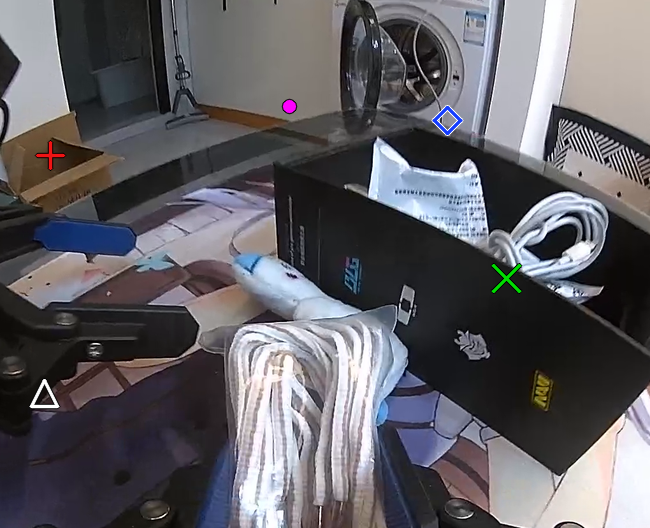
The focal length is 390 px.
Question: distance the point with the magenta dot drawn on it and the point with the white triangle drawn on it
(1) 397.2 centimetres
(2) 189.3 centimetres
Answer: (2) 189.3 centimetres

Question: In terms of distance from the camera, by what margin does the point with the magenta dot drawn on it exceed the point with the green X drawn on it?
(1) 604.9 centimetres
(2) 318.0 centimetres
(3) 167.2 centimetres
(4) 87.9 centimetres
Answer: (3) 167.2 centimetres

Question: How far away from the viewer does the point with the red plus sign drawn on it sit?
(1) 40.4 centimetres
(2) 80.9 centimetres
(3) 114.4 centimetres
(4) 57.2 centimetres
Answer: (3) 114.4 centimetres

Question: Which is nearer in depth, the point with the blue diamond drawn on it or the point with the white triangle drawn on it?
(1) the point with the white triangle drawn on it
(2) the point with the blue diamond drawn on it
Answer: (1) the point with the white triangle drawn on it

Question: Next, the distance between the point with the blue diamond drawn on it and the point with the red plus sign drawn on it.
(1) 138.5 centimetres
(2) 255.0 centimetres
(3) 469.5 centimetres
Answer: (1) 138.5 centimetres

